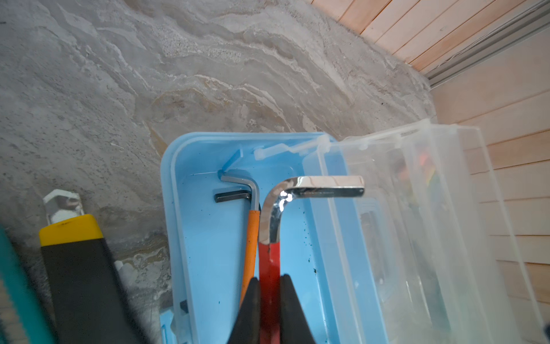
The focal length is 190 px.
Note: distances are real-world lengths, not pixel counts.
Going straight from the spot at (102, 193) to the spot at (149, 148) covers 48 millimetres.
Measured in 3D, the distance from the spot at (89, 162) to the spot at (55, 270) is 74 millimetres.
The image puts the spot at (55, 270) at a depth of 125 millimetres.
Measured from the camera, the closer of the spot at (217, 47) and the spot at (149, 148) is the spot at (149, 148).
In camera coordinates, the spot at (89, 162) has a depth of 154 millimetres.
